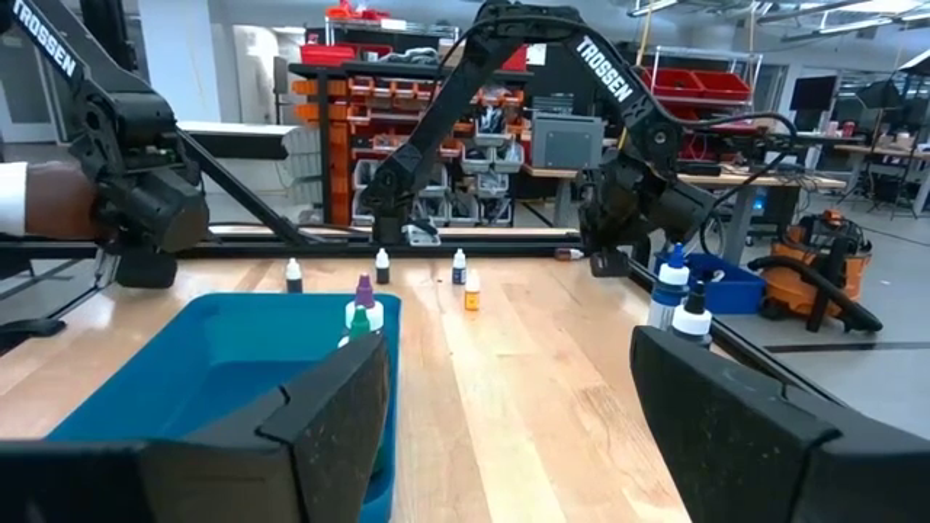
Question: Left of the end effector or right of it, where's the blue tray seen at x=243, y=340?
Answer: left

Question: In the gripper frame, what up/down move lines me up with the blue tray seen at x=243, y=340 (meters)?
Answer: 0.166 down

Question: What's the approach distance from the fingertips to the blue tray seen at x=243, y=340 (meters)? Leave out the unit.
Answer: 0.290

